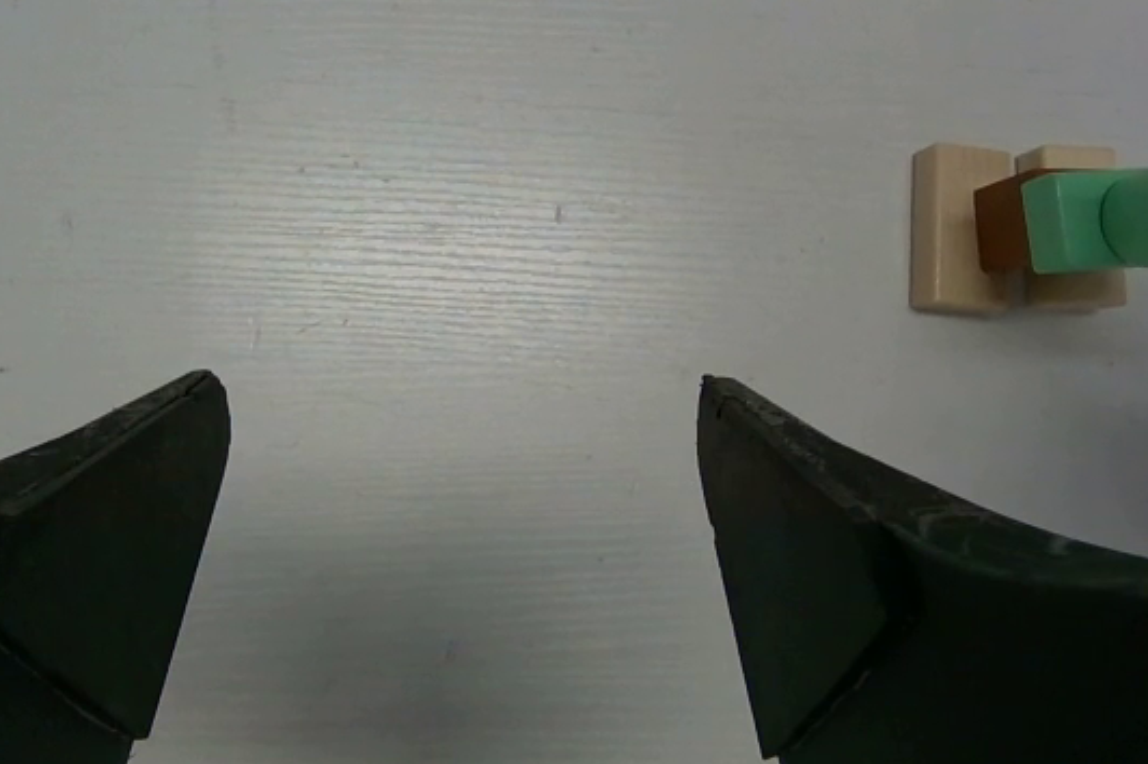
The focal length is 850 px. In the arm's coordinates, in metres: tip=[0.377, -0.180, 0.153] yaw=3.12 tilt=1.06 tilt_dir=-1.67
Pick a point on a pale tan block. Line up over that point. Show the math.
Pale tan block: at (948, 171)
Spot straight below the gripper: (413, 419)
Gap right in the picture ≈ 0.190 m
Gap up in the picture ≈ 0.090 m
Picture right, in the arm's axes = (cos(yaw), sin(yaw)) = (cos(3.12), sin(3.12)) = (-1.000, 0.022)
Picture up, in the arm's axes = (-sin(yaw), cos(yaw)) = (-0.022, -1.000)
Move = gap right · picture right + gap up · picture up = 0.190 · (-1.000, 0.022) + 0.090 · (-0.022, -1.000) = (-0.192, -0.086) m
Target = tip + move = (0.377, -0.180) + (-0.192, -0.086) = (0.185, -0.266) m
Distance to move = √((-0.192)² + (-0.086)²) = 0.210 m
Lined up already (within 0.02 m)? 0.210 ≥ 0.02, so no
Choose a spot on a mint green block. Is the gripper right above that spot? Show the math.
Mint green block: at (1062, 203)
Spot straight below the gripper: (413, 419)
Gap right in the picture ≈ 0.194 m
Gap up in the picture ≈ 0.065 m
Picture right, in the arm's axes = (cos(yaw), sin(yaw)) = (cos(3.12), sin(3.12)) = (-1.000, 0.022)
Picture up, in the arm's axes = (-sin(yaw), cos(yaw)) = (-0.022, -1.000)
Move = gap right · picture right + gap up · picture up = 0.194 · (-1.000, 0.022) + 0.065 · (-0.022, -1.000) = (-0.195, -0.061) m
Target = tip + move = (0.377, -0.180) + (-0.195, -0.061) = (0.182, -0.241) m
Distance to move = √((-0.195)² + (-0.061)²) = 0.204 m
Lined up (within 0.02 m)? 0.204 ≥ 0.02, so no
